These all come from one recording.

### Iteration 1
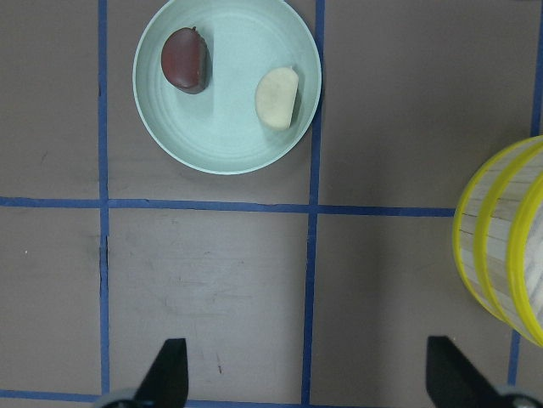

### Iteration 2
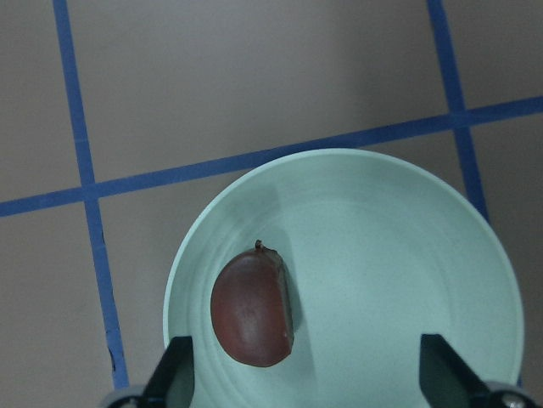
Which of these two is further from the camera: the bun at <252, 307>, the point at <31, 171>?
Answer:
point at <31, 171>
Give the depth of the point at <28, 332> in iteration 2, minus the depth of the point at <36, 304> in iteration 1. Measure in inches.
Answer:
-8.0
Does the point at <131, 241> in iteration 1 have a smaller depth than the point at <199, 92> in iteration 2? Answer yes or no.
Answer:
No
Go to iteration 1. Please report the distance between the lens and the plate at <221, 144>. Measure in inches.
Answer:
17.3
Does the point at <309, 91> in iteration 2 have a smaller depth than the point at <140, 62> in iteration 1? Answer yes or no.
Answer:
Yes
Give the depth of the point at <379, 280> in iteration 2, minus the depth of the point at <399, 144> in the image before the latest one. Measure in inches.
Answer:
-7.8
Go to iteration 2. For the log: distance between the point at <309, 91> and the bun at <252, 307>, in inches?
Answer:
5.3
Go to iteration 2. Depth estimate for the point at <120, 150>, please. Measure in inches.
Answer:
10.1
